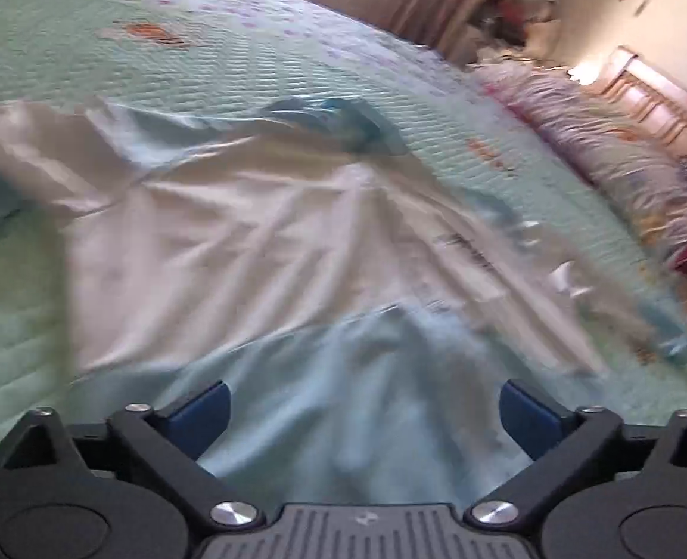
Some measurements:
**How far away does the point at column 679, row 233 sit from the point where this was shot, in cm? Format: JSON**
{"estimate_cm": 80.2}

**Depth reading at the point at column 630, row 432, in cm? Format: JSON**
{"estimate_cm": 7.9}

**Quick one: depth of the point at column 529, row 14, in cm? Format: JSON**
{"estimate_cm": 199.0}

**If I drew a straight line from the point at column 374, row 285 to the point at column 314, row 36, how long would it be, in cm? Format: JSON**
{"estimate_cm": 81.2}

**Please compute the straight-line distance between the point at column 679, row 233 and the point at column 630, row 432. Report lengths in cm. Format: JSON**
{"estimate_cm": 101.9}

**Which is farther out, the point at column 685, row 420 or the point at column 374, row 285? Format: JSON**
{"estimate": "point at column 374, row 285"}

